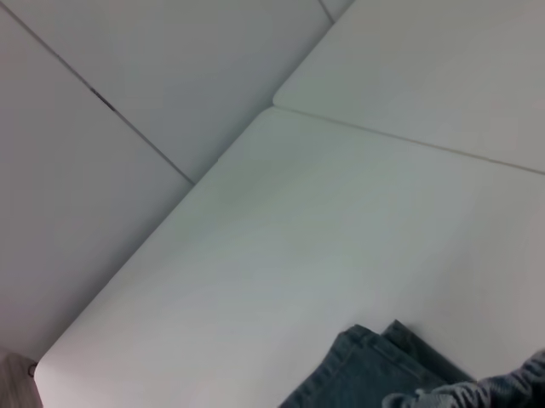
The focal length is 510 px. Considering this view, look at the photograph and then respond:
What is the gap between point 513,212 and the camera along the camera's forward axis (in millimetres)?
503

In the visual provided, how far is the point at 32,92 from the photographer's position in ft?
2.315

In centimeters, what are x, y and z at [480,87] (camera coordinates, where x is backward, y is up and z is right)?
(-62.9, 14.2, 24.5)

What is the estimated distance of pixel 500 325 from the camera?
445 mm

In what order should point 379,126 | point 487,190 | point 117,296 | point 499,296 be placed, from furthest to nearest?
point 117,296, point 379,126, point 487,190, point 499,296

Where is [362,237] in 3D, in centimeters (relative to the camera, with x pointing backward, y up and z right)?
(-59.7, -3.7, 9.8)

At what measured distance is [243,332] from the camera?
0.614 metres

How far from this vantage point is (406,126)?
66.5cm

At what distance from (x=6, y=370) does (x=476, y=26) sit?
233.8 cm

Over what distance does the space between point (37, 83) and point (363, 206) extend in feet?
1.533

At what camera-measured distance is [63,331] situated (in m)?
0.871

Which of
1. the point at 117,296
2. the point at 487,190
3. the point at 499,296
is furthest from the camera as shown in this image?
the point at 117,296

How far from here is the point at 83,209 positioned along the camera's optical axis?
0.809 metres

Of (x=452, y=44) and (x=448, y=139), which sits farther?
(x=452, y=44)

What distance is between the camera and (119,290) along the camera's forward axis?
0.821 metres

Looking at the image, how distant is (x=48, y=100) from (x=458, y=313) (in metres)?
0.595

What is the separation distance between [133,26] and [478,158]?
507 millimetres

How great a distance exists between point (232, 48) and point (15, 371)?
6.423ft

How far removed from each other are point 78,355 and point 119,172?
284 millimetres

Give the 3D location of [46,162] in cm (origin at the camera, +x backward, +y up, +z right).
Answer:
(-75.1, 6.2, -33.4)

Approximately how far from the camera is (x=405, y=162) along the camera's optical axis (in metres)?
0.628

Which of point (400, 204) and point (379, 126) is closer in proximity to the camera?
point (400, 204)
